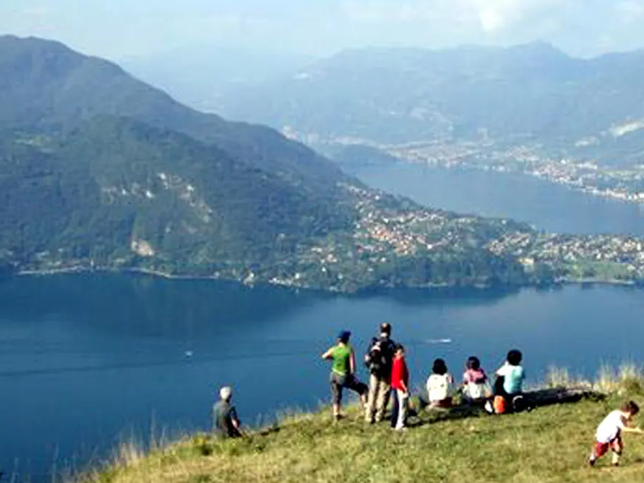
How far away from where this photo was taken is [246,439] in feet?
50.4

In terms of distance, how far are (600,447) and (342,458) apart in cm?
363

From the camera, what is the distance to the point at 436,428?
1450 centimetres

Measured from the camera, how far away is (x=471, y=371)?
52.8 feet

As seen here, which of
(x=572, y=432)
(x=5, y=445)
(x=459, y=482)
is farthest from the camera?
(x=5, y=445)

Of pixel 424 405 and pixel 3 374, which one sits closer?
pixel 424 405

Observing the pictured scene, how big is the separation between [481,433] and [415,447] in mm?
1227

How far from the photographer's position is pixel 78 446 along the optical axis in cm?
6027

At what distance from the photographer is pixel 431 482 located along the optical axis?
439 inches

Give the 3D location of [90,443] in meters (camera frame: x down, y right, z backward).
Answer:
(12.98, -14.80, -60.96)

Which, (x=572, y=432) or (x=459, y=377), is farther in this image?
(x=459, y=377)

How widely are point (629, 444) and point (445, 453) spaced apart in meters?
2.42

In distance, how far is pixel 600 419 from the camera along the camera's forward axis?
45.2 ft

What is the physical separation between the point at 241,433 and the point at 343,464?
3803 mm

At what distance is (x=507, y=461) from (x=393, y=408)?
324 centimetres

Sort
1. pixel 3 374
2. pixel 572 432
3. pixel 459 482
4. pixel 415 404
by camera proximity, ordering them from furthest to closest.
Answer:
pixel 3 374
pixel 415 404
pixel 572 432
pixel 459 482

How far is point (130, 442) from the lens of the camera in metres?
15.9

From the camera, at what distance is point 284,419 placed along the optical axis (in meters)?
17.4

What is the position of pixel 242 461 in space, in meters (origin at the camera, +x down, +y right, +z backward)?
(3.15, -1.13, -13.45)

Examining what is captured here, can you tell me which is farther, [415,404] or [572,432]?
[415,404]

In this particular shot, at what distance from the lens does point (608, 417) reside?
428 inches

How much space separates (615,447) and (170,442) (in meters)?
8.39

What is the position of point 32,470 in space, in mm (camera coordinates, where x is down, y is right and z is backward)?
(13149, -16599, -54780)
